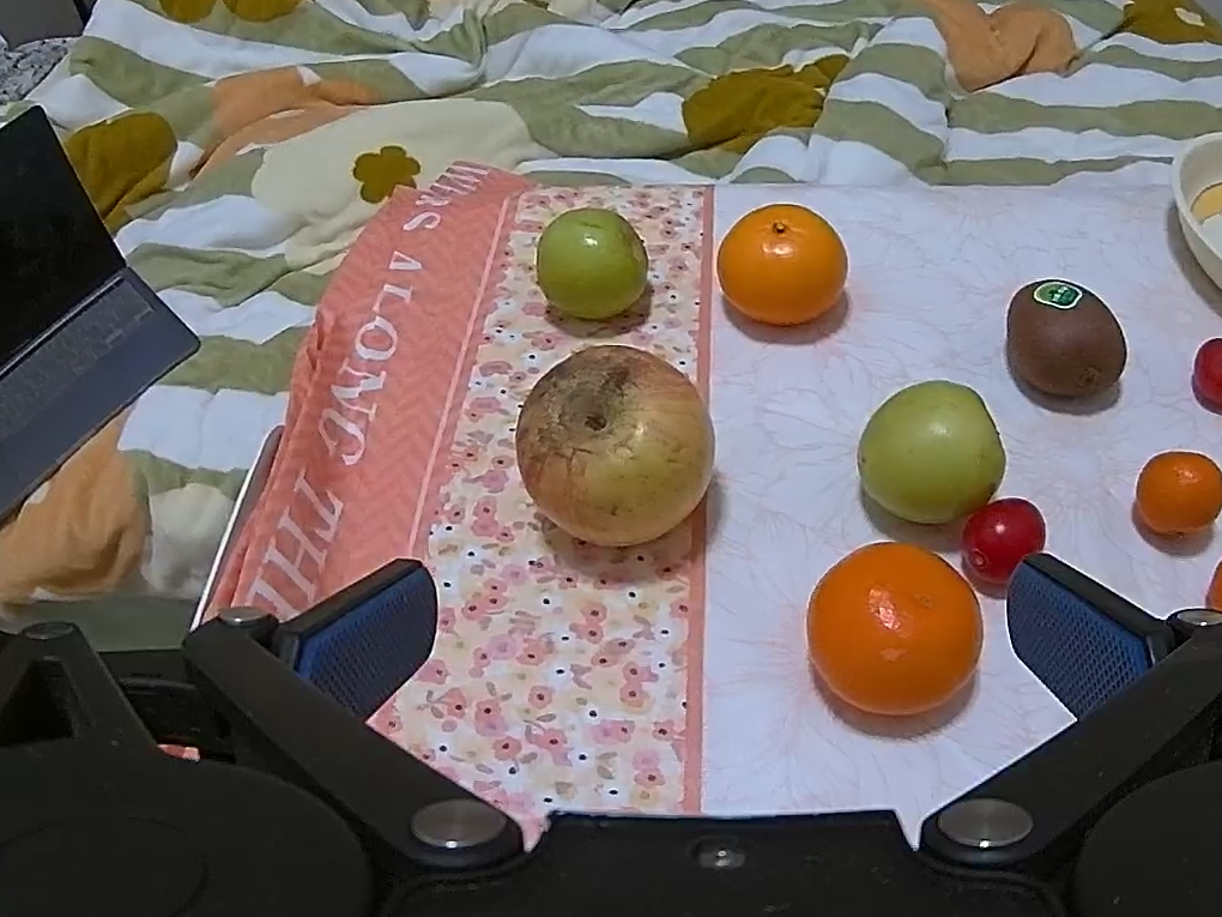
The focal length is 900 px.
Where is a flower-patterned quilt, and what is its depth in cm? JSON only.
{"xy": [604, 44], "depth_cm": 97.8}
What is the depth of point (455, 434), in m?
0.376
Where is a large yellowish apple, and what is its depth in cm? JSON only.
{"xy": [616, 446], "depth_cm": 29.8}
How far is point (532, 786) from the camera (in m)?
0.266
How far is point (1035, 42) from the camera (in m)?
1.017
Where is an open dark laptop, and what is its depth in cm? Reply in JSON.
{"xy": [5, 320], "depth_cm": 67.8}
